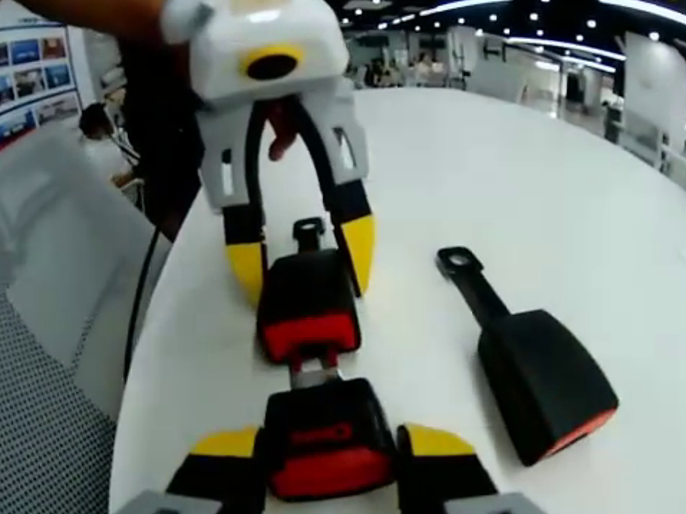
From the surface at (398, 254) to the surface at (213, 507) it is 7.8 in.
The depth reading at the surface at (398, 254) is 8.8 in.
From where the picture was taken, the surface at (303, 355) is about 5.7 in away.
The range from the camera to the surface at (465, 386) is 5.2 in.
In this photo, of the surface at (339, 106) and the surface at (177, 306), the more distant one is the surface at (177, 306).
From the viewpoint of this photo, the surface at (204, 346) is 6.5 in away.
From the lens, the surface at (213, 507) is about 1.9 in away.
